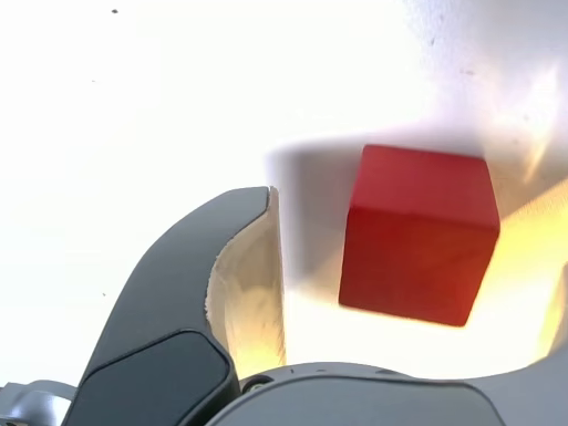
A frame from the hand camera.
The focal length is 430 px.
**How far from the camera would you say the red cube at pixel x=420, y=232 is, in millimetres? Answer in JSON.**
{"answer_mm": 114}

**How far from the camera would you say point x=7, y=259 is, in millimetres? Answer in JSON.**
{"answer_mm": 246}

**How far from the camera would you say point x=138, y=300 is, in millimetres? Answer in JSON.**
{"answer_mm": 80}

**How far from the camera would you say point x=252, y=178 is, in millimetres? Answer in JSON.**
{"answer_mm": 169}

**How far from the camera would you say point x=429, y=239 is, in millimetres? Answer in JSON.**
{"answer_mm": 114}

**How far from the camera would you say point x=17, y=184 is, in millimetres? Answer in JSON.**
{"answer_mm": 207}

